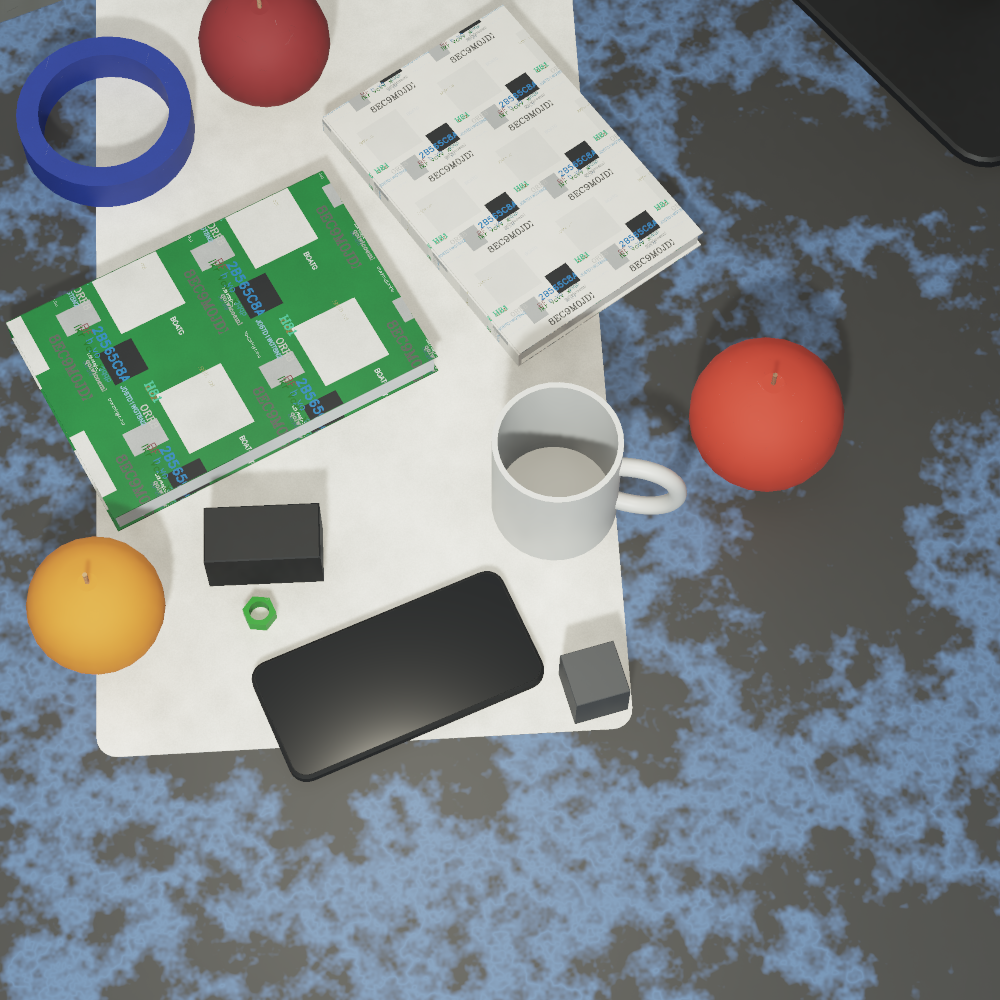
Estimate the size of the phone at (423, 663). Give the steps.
True size ≈ 14.6 cm
Edges: (271, 728), (522, 622)
Size in pixels = √((522 − 271)² + (728 − 622)²) = 272 px
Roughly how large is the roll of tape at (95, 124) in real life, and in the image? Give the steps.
True size ≈ 10.0 cm
Edges: (23, 146), (189, 96)
Size in pixels = √((189 − 23)² + (146 − 96)²) = 173 px
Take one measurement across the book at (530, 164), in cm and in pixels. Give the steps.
True size ≈ 13.5 cm
Edges: (425, 252), (595, 111)
Size in pixels = √((595 − 425)² + (252 − 111)²) = 221 px
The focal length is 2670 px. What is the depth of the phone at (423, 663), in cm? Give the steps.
Depth = focal length × true size ÷ size in pixels = 2670 × 14.6 ÷ 272 = 143.3 cm
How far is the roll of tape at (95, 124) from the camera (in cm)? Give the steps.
Depth = focal length × true size ÷ size in pixels = 2670 × 10.0 ÷ 173 = 154.3 cm
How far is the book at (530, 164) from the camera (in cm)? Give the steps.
Depth = focal length × true size ÷ size in pixels = 2670 × 13.5 ÷ 221 = 163.1 cm
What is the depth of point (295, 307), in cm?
150.3
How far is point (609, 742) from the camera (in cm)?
142.1
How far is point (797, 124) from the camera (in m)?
1.574
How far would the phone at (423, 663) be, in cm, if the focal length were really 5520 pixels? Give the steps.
Depth = focal length × true size ÷ size in pixels = 5520 × 14.6 ÷ 272 = 296.3 cm
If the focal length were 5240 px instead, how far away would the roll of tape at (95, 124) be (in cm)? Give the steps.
Depth = focal length × true size ÷ size in pixels = 5240 × 10.0 ÷ 173 = 302.9 cm
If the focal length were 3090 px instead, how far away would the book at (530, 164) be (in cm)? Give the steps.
Depth = focal length × true size ÷ size in pixels = 3090 × 13.5 ÷ 221 = 188.8 cm
